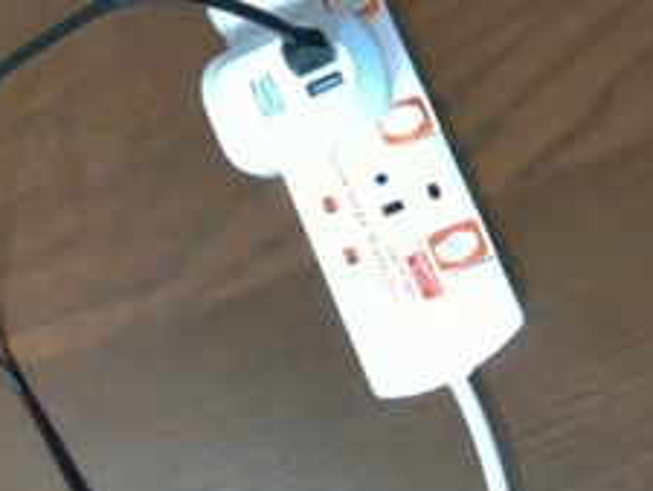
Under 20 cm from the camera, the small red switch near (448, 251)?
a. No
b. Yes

a

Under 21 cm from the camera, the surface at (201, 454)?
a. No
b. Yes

a

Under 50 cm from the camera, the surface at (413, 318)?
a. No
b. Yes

b

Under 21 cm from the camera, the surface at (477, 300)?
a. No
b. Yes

a

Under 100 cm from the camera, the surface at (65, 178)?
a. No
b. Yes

b

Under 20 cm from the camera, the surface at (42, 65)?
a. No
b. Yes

a

